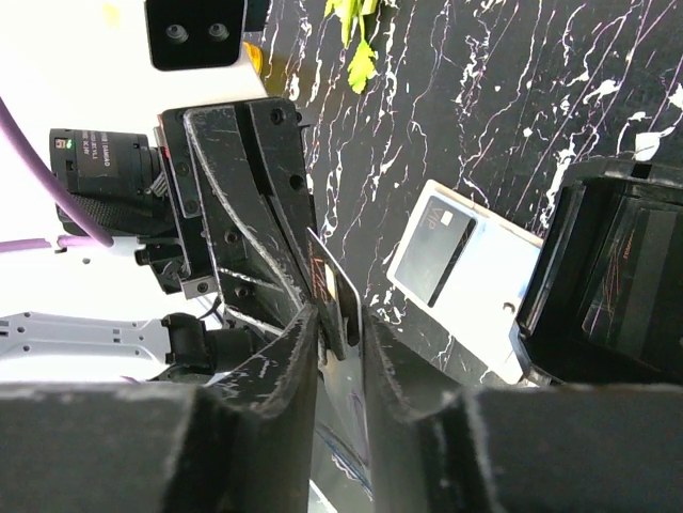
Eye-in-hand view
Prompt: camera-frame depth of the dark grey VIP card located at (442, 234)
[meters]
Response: 0.360 m or so.

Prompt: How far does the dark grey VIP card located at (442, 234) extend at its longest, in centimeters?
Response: Roughly 8.4 cm at its longest.

